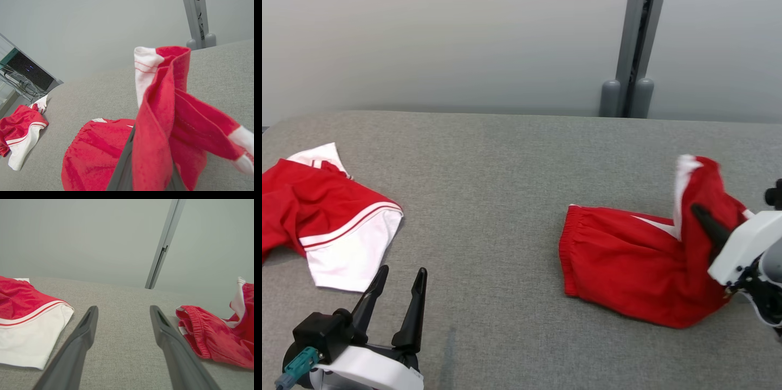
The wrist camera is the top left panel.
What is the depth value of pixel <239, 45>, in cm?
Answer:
24.6 centimeters.
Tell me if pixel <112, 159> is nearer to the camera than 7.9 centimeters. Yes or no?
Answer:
No.
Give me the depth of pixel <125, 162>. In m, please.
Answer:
0.061 meters.
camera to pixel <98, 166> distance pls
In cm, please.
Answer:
16.2 centimeters.
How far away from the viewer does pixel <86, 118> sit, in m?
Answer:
0.321 meters.
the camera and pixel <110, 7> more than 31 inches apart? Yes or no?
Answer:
No.
